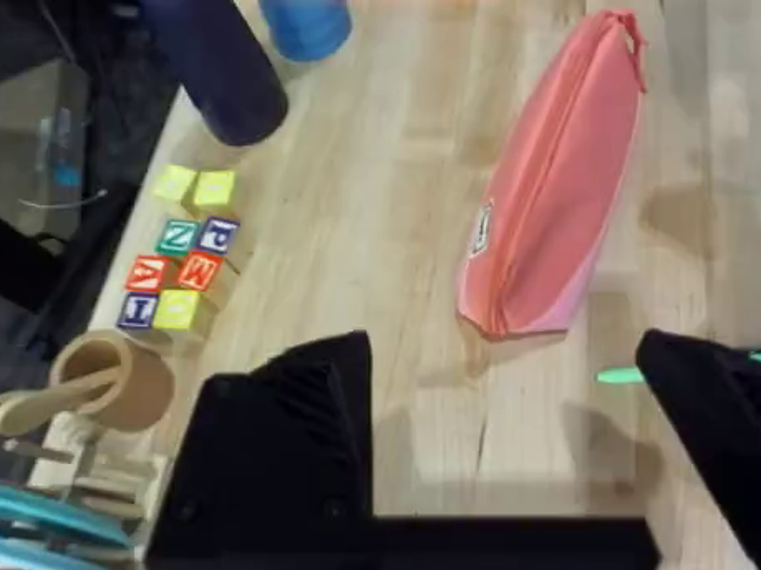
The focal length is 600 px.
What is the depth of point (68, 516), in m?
0.317
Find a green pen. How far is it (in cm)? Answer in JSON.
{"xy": [620, 376], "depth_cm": 37.3}
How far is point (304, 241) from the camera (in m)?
0.473
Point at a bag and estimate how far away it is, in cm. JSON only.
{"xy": [547, 183], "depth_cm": 34.3}
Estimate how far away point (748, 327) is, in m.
0.376
